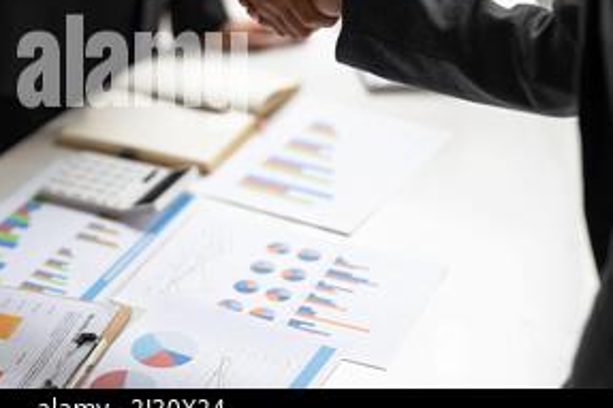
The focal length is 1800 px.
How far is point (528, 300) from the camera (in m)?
1.642
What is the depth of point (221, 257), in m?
1.671
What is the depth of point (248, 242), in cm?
169.9
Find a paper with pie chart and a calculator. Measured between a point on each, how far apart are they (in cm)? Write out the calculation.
Paper with pie chart: at (287, 280), depth ≈ 163.7 cm
Calculator: at (114, 184), depth ≈ 177.0 cm
Difference in the image plane ≈ 17.9 cm
Depth difference = 177.0 − 163.7 = 13.3 cm
Distance = √(difference in the image plane² + depth difference²) = √(17.9² + 13.3²) = 22.3 cm
